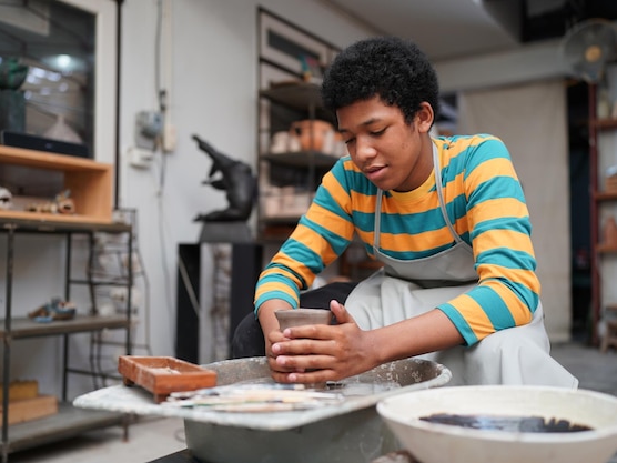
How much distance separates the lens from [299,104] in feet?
14.9

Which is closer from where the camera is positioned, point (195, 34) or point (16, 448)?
point (16, 448)

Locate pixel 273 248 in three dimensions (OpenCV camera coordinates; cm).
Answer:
(-24, 12, 446)

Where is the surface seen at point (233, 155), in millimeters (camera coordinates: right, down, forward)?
(-475, -479, 4084)

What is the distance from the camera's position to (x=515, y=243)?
118 centimetres

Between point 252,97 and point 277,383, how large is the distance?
3.39 m

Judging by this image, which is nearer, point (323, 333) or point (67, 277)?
point (323, 333)

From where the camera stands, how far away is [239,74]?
413cm

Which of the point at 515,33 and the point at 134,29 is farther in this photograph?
the point at 515,33

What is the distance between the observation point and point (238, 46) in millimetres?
4131

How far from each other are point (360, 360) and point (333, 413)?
0.81ft

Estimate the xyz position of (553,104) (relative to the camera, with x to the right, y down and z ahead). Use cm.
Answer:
(225, -116, 593)

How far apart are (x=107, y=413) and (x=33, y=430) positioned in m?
0.34

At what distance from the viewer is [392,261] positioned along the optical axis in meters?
1.50

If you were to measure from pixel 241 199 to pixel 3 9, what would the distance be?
1402 millimetres

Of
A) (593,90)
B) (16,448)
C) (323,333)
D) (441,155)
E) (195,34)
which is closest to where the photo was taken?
(323,333)

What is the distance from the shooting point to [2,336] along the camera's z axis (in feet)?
7.49

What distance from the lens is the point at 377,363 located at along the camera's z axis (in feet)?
3.52

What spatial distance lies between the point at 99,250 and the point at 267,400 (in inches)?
93.0

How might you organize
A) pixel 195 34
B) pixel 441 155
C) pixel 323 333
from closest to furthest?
pixel 323 333, pixel 441 155, pixel 195 34

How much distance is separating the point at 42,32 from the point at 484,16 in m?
3.63

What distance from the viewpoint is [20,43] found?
280 centimetres

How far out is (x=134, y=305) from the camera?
309cm
